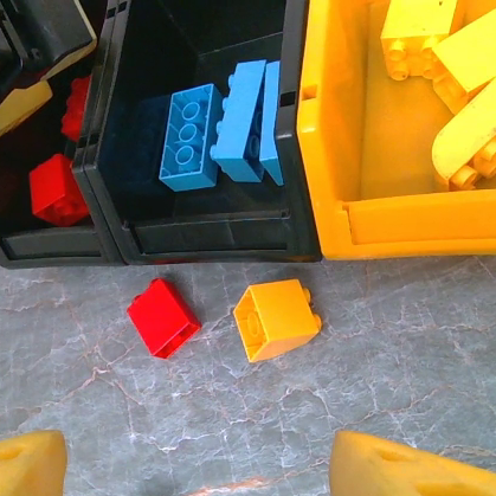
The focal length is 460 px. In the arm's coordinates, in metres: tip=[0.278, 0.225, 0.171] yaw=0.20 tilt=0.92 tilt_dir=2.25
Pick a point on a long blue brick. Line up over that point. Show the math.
Long blue brick: at (236, 148)
Spot straight below the gripper: (369, 446)
Error right in the image ≈ -0.045 m
Error up in the image ≈ 0.159 m
Image right, in the arm's axes = (cos(yaw), sin(yaw)) = (cos(0.20), sin(0.20)) = (0.980, 0.199)
Image up, in the arm's axes = (-sin(yaw), cos(yaw)) = (-0.199, 0.980)
Move = error right * image right + error up * image up = -0.045 * (0.980, 0.199) + 0.159 * (-0.199, 0.980) = (-0.076, 0.147) m
Target = tip + move = (0.278, 0.225) + (-0.076, 0.147) = (0.202, 0.372) m
Distance to move = sqrt((-0.076)^2 + 0.147^2) = 0.165 m
Lined up already (within 0.02 m)? 0.165 >= 0.02, so no
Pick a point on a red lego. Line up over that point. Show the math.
Red lego: at (165, 322)
Spot straight below the gripper: (369, 446)
Error right in the image ≈ -0.105 m
Error up in the image ≈ 0.070 m
Image right, in the arm's axes = (cos(yaw), sin(yaw)) = (cos(0.20), sin(0.20)) = (0.980, 0.199)
Image up, in the arm's axes = (-sin(yaw), cos(yaw)) = (-0.199, 0.980)
Move = error right * image right + error up * image up = -0.105 * (0.980, 0.199) + 0.070 * (-0.199, 0.980) = (-0.117, 0.048) m
Target = tip + move = (0.278, 0.225) + (-0.117, 0.048) = (0.161, 0.273) m
Distance to move = sqrt((-0.117)^2 + 0.048^2) = 0.126 m
Lined up already (within 0.02 m)? 0.126 >= 0.02, so no
